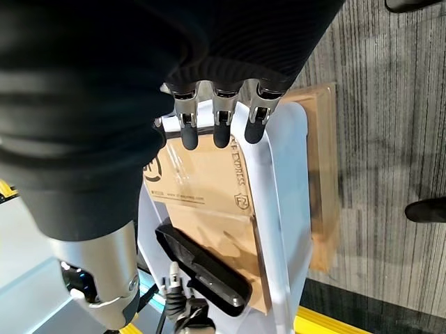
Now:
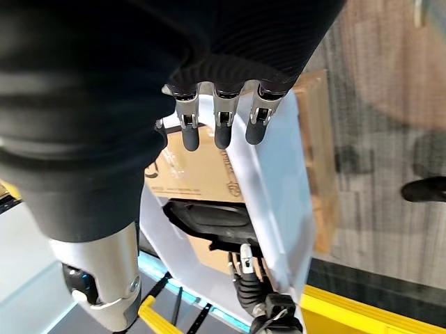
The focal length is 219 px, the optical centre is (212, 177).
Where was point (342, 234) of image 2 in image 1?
[341, 254]
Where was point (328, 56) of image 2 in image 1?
[338, 69]
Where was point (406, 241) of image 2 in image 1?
[407, 265]
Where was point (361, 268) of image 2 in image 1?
[359, 291]
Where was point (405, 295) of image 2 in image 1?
[404, 323]
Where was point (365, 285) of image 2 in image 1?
[362, 310]
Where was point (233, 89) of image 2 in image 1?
on the gripper
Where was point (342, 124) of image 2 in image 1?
[348, 139]
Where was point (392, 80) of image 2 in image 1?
[401, 96]
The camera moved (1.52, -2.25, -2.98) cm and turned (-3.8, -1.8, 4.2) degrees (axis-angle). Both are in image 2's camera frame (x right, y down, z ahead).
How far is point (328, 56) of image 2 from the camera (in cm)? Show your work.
Match in image 1: (338, 69)
Lens distortion: small
With the camera's turn undone = (338, 69) rotated by (3.8, 1.8, -4.2) degrees = (343, 38)
Disparity in y = 38 − 56 = -18 px
Pixels from centre = 38 − 177 = -139 px
Depth = (focal length × move down − pixels from centre × move ahead) / disparity = (219 × (-2.25) − (-139) × (-2.98)) / (-18) = (-492.75 − 414.22) / (-18) = -906.97 / (-18) = 50.4 cm
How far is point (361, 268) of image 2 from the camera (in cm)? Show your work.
Match in image 1: (359, 291)
Lens distortion: small
With the camera's turn undone = (359, 291) rotated by (3.8, 1.8, -4.2) degrees = (372, 264)
Disparity in x = 372 − 361 = 11 px
Pixels from centre = 372 − 212 = 160 px
Depth = (focal length × move right − pixels from centre × move ahead) / disparity = (219 × 1.52 − 160 × (-2.98)) / 11 = (332.88 − (-476.8)) / 11 = 809.68 / 11 = 73.6 cm
